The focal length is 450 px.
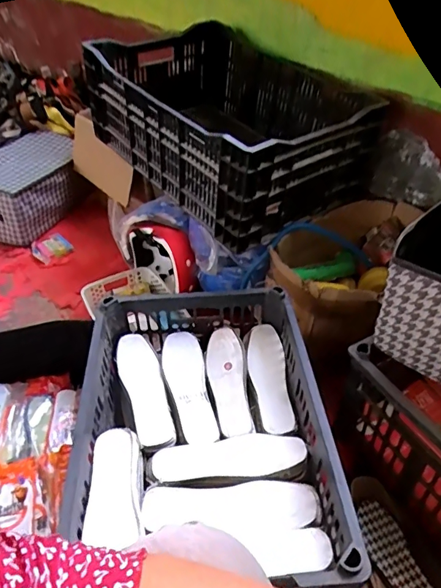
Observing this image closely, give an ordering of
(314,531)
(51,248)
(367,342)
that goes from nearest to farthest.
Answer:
(314,531) → (367,342) → (51,248)

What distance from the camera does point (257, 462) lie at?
661 millimetres

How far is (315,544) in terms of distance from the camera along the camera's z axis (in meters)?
0.58

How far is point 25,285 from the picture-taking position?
1.34 meters

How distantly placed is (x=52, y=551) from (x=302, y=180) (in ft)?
2.62

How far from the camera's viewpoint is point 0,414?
0.91 m

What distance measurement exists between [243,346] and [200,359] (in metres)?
0.09

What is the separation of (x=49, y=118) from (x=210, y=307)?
1048 mm

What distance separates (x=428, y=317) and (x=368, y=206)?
50.9 centimetres

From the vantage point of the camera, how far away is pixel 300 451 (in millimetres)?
664

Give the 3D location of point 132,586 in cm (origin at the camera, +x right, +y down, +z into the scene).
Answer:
(-4.9, 16.2, 25.1)

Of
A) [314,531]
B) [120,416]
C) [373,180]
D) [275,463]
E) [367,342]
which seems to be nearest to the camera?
[314,531]

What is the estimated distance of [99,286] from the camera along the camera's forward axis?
3.805 ft

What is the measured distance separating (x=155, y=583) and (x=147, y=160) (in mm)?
914

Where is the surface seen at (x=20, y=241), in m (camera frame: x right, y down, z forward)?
(-0.650, -0.172, 1.475)

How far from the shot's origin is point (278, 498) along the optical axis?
0.62 metres

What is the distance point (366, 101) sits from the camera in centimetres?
92.7

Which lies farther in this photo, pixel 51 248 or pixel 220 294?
pixel 51 248

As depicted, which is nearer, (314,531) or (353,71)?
(314,531)

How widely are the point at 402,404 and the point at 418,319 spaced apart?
5.37 inches

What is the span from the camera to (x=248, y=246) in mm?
922

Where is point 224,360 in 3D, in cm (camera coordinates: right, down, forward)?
(0.7, 12.1, 82.4)

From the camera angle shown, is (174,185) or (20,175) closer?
(174,185)
